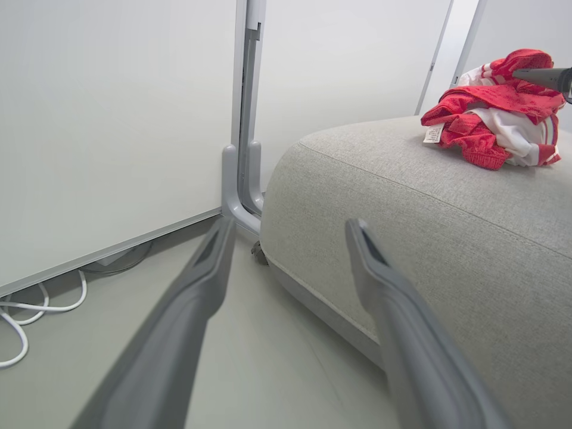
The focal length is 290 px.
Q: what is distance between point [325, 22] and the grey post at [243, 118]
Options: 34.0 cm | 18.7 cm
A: 34.0 cm
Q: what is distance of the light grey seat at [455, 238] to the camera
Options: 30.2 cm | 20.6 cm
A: 30.2 cm
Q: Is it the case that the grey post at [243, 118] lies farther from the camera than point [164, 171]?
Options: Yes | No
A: Yes
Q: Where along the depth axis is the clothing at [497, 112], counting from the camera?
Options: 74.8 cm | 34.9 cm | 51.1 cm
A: 34.9 cm
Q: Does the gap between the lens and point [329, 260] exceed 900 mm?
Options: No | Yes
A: No
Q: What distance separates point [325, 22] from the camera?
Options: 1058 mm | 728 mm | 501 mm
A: 728 mm
